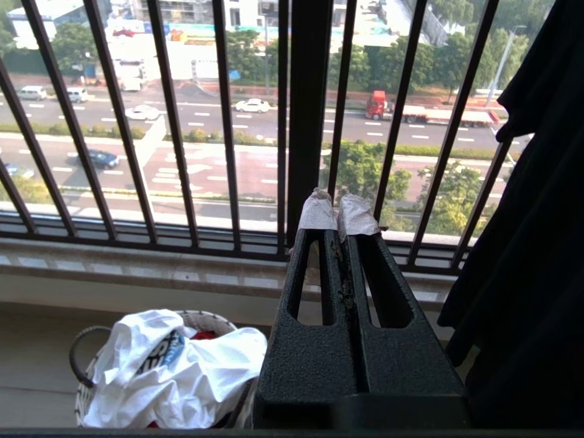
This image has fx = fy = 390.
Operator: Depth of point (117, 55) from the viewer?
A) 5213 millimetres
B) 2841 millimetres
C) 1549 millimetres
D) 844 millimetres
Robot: D
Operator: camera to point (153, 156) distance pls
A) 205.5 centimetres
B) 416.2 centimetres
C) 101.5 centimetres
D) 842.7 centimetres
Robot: C
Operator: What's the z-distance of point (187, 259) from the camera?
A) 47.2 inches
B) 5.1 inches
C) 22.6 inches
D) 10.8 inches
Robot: A
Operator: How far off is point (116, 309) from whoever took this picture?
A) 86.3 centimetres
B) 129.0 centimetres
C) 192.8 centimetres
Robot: B
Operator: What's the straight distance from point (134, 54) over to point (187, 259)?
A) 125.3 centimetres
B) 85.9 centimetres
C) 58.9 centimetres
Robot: C
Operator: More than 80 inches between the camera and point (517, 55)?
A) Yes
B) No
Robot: B
